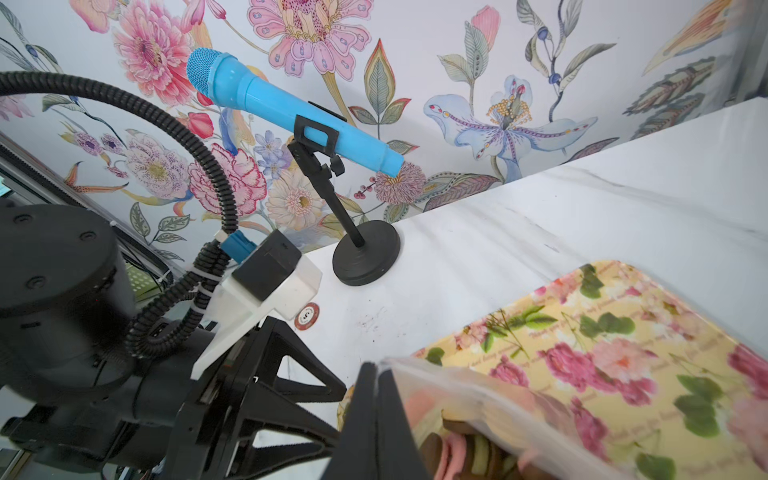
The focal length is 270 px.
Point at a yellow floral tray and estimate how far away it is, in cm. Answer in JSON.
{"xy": [662, 389], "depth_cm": 18.2}
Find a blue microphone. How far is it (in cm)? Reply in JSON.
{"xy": [222, 79], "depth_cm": 25.8}
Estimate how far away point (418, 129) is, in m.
0.401
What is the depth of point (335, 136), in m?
0.272
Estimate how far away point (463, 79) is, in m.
0.358
